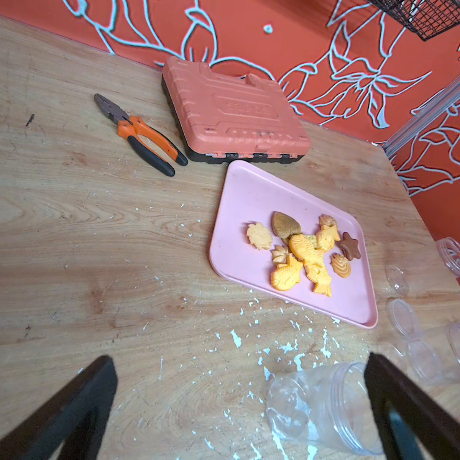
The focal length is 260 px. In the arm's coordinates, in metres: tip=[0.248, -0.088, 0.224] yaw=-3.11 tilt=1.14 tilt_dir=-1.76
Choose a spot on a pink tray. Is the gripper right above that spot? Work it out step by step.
Pink tray: at (248, 191)
Spot straight below the gripper: (144, 399)
Gap right in the image ≈ 0.116 m
Gap up in the image ≈ 0.290 m
Image right, in the arm's axes = (cos(yaw), sin(yaw)) = (cos(-3.11), sin(-3.11)) = (-1.000, -0.032)
Image up, in the arm's axes = (-sin(yaw), cos(yaw)) = (0.032, -1.000)
Move = gap right × image right + gap up × image up = 0.116 × (-1.000, -0.032) + 0.290 × (0.032, -1.000) = (-0.107, -0.294) m
Goal = tip + move = (0.248, -0.088) + (-0.107, -0.294) = (0.141, -0.382) m
Distance to move = √((-0.107)² + (-0.294)²) = 0.313 m
Lined up (within 0.02 m)? 0.313 ≥ 0.02, so no
